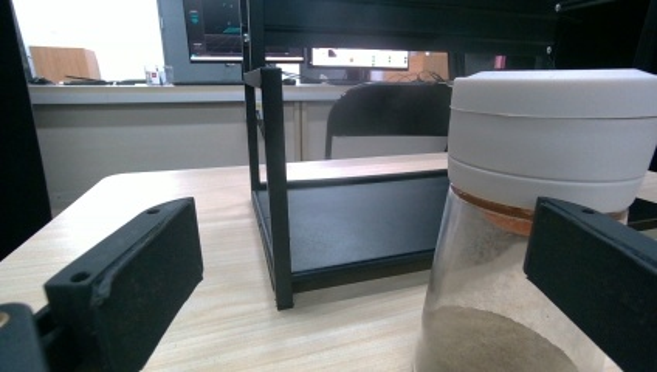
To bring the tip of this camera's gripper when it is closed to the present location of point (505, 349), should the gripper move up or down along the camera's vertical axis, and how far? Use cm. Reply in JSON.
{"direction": "down", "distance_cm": 4.9}

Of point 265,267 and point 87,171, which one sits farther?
point 87,171

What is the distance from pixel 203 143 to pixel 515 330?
1548mm

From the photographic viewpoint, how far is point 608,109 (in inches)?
3.51

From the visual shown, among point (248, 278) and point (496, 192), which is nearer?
point (496, 192)

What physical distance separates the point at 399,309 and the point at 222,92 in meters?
1.43

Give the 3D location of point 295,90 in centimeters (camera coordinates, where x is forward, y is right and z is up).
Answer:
(156.5, -15.3, 44.5)

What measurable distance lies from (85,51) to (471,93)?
393.6cm

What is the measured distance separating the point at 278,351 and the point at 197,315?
6.4 cm

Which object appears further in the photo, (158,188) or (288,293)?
(158,188)

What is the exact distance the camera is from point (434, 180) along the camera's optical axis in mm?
450

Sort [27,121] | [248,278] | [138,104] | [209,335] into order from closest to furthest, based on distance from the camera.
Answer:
[209,335] → [248,278] → [27,121] → [138,104]

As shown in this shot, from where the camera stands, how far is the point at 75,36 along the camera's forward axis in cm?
305.8

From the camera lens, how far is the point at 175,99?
141.2 centimetres

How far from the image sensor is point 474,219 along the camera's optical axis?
0.382ft

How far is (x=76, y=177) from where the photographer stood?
4.486 feet

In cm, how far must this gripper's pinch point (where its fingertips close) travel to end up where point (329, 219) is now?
21.7

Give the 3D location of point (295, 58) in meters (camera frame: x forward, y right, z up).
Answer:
(1.854, -0.182, 0.708)

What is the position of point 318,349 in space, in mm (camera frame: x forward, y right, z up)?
(190, -6, -92)

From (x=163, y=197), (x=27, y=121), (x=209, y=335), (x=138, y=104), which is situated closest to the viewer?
(x=209, y=335)

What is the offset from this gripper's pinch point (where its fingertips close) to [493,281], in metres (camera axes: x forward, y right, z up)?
(0.002, 0.047, -0.025)

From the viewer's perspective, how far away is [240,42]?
5.756 ft

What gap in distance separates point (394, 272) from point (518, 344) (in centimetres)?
15.0

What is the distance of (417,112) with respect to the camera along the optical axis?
3.619 feet

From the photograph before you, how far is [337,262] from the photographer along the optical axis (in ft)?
0.82

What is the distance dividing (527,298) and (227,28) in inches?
75.03

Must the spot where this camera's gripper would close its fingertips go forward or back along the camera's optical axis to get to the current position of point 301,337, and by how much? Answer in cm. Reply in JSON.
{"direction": "forward", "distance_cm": 8.6}
